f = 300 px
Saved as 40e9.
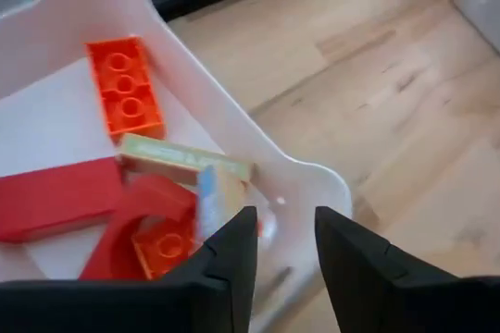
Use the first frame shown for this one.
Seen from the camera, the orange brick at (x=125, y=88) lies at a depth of 18.7 centimetres.
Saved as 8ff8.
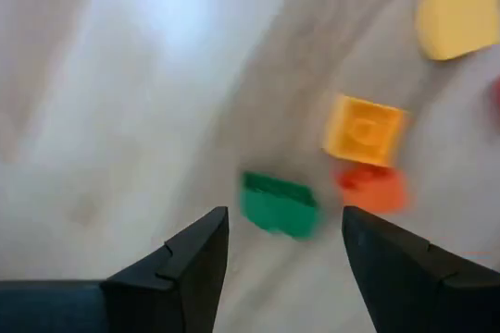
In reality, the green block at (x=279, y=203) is 3.3 centimetres wide.
